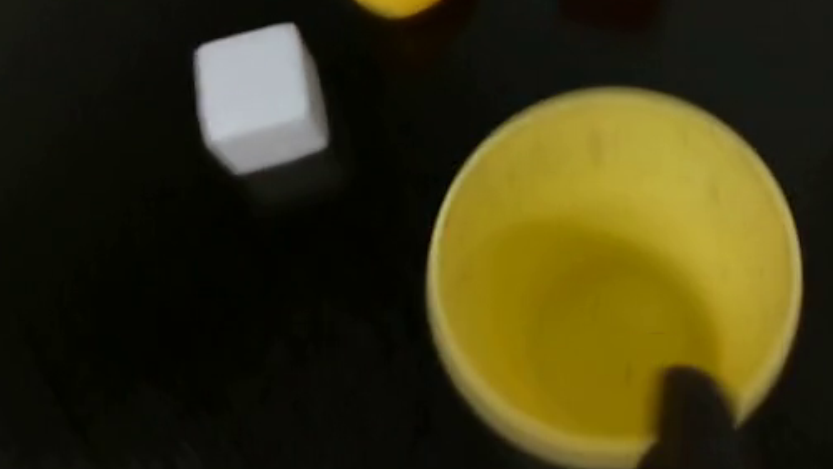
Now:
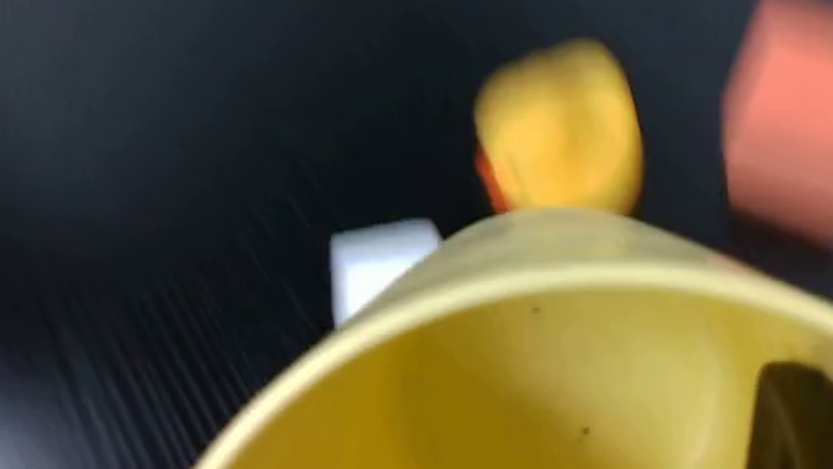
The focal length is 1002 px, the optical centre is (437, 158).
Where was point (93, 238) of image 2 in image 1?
out of view
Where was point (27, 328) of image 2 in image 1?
out of view
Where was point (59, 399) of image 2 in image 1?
out of view
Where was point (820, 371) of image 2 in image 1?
on the gripper
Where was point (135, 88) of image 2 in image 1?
out of view
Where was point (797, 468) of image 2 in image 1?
on the gripper
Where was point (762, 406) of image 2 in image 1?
on the gripper
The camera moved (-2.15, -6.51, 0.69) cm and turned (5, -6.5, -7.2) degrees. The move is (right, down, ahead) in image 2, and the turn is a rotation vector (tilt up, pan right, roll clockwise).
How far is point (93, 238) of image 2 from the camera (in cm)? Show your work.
Match in image 1: out of view, so can't triangulate
Estimated depth ≈ 38.4 cm
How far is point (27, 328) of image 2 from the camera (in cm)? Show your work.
Match in image 1: out of view, so can't triangulate
Estimated depth ≈ 37.2 cm
